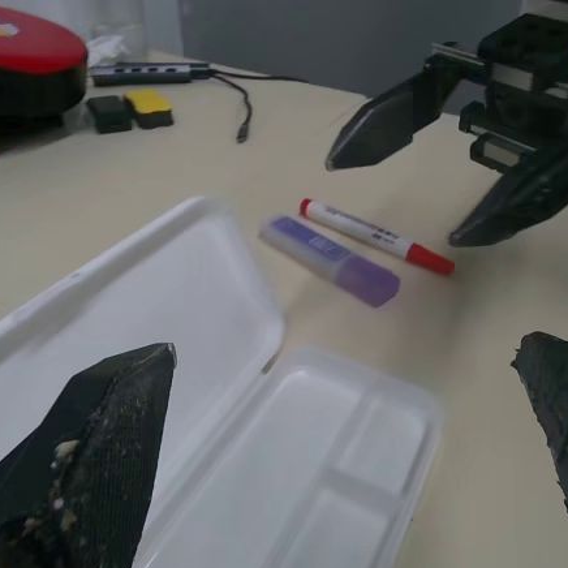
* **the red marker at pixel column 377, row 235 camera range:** 37 centimeters
